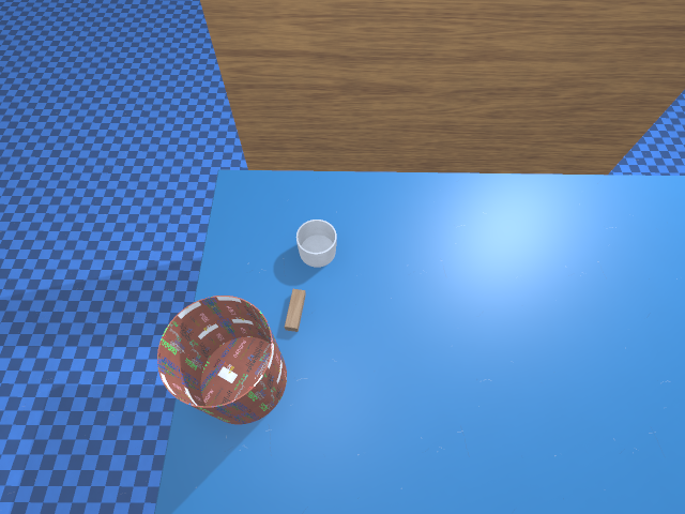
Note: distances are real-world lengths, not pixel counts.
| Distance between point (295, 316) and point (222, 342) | 121 mm |
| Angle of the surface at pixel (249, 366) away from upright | 90 degrees |
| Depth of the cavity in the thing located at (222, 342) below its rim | 167 mm |
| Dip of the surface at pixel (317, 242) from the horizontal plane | 0 degrees |
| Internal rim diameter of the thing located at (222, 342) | 130 mm |
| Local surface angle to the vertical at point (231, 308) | 0 degrees |
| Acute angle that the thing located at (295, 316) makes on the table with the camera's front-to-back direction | 7 degrees |
